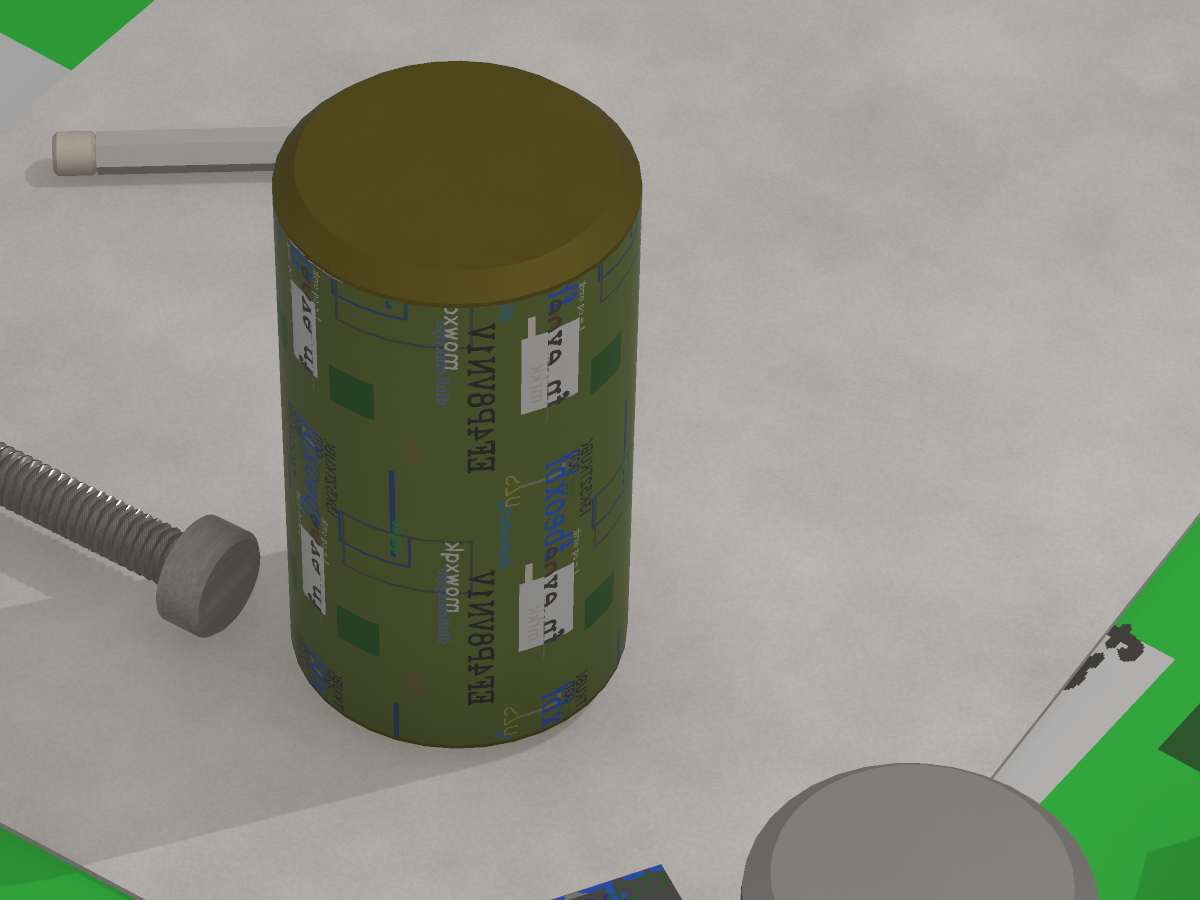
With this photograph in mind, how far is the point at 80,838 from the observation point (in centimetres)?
82.6

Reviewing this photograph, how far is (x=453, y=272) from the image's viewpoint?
0.76 meters

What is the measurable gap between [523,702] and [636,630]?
0.04 meters

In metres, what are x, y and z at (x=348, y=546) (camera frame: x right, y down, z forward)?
(-0.046, 0.018, 0.811)

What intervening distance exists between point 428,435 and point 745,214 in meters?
0.19

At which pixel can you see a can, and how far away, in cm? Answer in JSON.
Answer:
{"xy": [458, 399], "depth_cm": 77.6}

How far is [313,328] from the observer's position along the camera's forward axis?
0.78m

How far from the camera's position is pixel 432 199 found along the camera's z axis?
774 millimetres

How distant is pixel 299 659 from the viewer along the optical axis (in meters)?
0.85

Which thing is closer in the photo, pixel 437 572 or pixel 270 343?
pixel 437 572

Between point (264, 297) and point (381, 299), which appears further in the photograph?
point (264, 297)

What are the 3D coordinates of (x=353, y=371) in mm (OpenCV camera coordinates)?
(-44, -14, 778)

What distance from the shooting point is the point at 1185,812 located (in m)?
0.84

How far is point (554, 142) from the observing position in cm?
78.6

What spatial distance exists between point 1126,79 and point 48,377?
0.26m

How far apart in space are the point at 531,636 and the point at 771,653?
0.06 meters

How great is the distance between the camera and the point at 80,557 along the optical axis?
0.88 metres

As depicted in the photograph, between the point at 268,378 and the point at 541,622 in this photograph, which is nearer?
the point at 541,622
